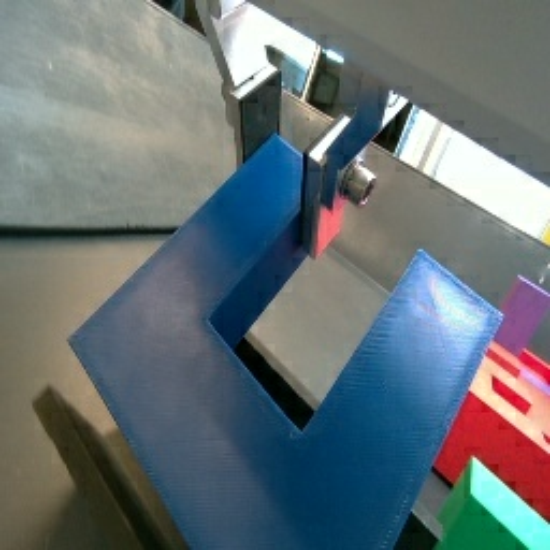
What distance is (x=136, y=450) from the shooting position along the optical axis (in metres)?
0.133

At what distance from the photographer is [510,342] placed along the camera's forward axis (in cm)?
34.5

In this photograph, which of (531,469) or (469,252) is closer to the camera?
(531,469)

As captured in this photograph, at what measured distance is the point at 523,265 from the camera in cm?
45.7

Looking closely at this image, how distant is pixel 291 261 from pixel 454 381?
0.097m

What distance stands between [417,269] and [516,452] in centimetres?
12.6

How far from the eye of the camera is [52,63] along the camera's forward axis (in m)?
0.267

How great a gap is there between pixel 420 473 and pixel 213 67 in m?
0.449

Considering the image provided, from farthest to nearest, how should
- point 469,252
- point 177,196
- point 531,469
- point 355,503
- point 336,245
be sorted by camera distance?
point 336,245 > point 469,252 > point 177,196 > point 531,469 > point 355,503

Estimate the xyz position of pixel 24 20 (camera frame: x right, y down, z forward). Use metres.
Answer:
(-0.188, -0.147, 0.256)

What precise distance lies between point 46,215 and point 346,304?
12.49 inches

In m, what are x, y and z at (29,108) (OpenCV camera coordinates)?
(-0.177, -0.092, 0.244)

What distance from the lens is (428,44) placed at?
0.287 ft

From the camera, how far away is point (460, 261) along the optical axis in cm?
49.1

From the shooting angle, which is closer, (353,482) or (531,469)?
(353,482)

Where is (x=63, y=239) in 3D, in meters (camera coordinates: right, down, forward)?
(-0.154, -0.020, 0.250)

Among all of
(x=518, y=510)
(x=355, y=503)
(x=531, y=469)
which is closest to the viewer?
(x=355, y=503)

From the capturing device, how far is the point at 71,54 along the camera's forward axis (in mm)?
283

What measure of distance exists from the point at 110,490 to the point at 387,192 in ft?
1.714

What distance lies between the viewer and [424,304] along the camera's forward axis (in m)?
0.158

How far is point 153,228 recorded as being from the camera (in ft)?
1.044

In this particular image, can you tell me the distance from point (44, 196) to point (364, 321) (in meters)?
0.328
